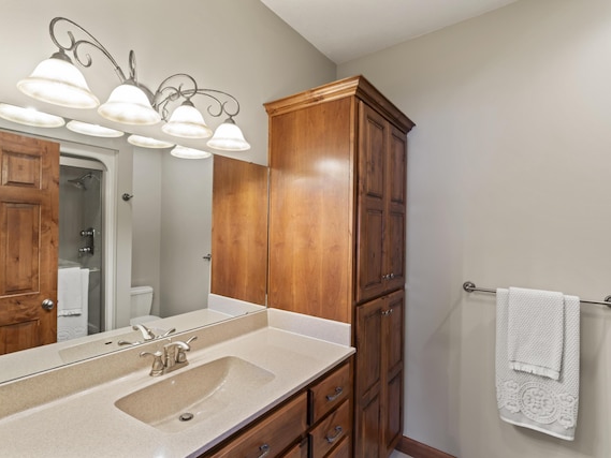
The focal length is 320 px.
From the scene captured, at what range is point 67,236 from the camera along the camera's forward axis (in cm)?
107

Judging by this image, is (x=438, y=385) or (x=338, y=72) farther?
(x=338, y=72)

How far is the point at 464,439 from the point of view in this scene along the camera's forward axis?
2.00m

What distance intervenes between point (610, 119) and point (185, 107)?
6.65ft

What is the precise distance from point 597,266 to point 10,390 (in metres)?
2.45

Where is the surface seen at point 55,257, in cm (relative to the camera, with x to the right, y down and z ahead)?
(-86, 10, 105)

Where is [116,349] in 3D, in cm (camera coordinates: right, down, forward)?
(-72, 46, 118)

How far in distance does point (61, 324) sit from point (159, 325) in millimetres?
367

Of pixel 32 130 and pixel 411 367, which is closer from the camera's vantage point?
pixel 32 130

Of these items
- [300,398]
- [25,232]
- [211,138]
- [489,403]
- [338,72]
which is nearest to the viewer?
[25,232]

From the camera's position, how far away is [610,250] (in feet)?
5.33

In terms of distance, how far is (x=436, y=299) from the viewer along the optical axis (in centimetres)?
209

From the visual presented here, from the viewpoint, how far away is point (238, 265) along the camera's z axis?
1.74 metres

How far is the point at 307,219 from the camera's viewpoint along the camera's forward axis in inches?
67.3

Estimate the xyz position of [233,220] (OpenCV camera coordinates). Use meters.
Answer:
(-0.40, -0.05, 1.73)

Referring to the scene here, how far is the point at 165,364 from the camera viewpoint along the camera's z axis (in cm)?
122

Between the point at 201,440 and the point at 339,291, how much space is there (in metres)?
0.92

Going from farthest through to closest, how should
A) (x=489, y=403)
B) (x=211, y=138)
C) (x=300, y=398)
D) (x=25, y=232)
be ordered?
1. (x=489, y=403)
2. (x=211, y=138)
3. (x=300, y=398)
4. (x=25, y=232)

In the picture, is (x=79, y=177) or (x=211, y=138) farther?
(x=211, y=138)

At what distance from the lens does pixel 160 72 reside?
4.35ft

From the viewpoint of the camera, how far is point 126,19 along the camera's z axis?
3.94ft

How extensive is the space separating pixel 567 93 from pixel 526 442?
1.89 m

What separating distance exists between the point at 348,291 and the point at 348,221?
0.34 meters
